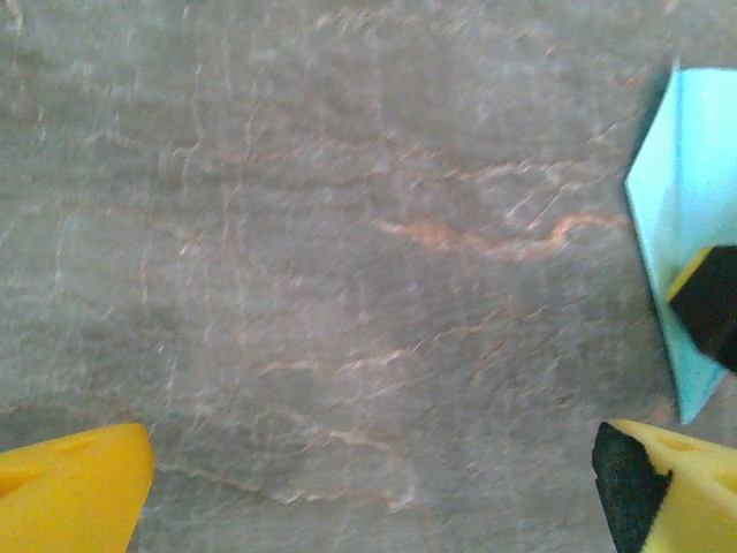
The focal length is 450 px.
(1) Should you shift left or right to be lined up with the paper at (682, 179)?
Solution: For the paper at (682, 179), it's right.
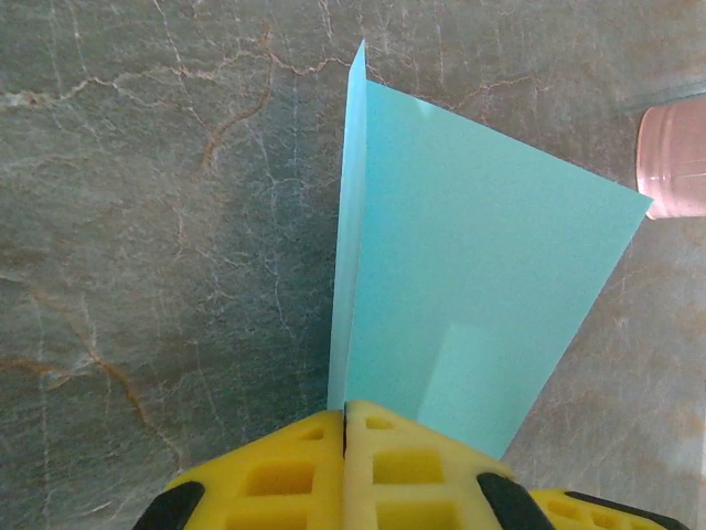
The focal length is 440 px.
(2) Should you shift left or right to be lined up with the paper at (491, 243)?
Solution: For the paper at (491, 243), it's right.
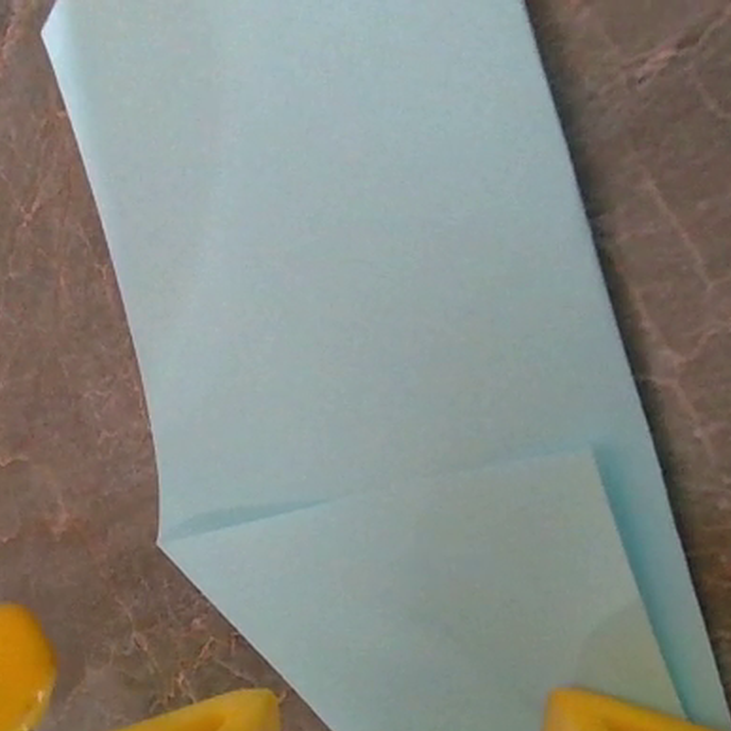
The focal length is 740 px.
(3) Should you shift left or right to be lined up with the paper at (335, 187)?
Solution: For the paper at (335, 187), it's left.
